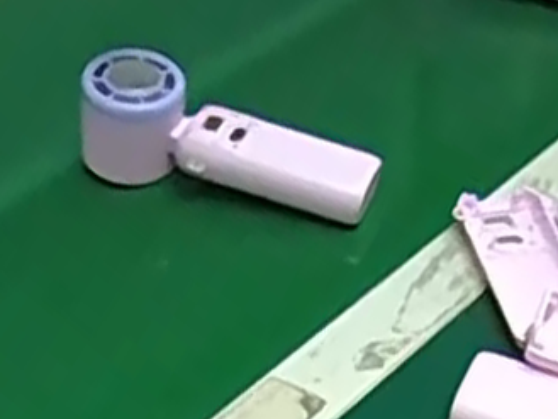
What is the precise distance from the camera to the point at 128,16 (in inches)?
49.54

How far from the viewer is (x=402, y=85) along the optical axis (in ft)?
4.398

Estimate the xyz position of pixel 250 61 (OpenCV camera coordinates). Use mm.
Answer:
(-33, -165, 1330)

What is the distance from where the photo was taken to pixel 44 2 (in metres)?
1.233

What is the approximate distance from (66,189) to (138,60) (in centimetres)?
8.1

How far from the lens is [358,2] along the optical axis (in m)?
1.270

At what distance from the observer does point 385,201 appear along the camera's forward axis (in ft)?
4.689

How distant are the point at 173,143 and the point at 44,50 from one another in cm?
67.2

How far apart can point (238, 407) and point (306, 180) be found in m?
0.142

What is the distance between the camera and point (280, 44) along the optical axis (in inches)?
51.40

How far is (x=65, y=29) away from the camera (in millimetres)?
1254

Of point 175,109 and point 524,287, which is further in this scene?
point 175,109

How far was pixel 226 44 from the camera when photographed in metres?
1.306

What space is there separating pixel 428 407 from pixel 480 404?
0.039 metres

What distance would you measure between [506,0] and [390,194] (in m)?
0.625

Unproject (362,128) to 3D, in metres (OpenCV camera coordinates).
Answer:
(0.097, -0.095, 1.388)

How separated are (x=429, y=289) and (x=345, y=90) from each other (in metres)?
0.786

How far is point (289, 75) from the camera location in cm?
131.8

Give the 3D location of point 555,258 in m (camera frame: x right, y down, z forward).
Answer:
(0.134, 0.024, 0.574)
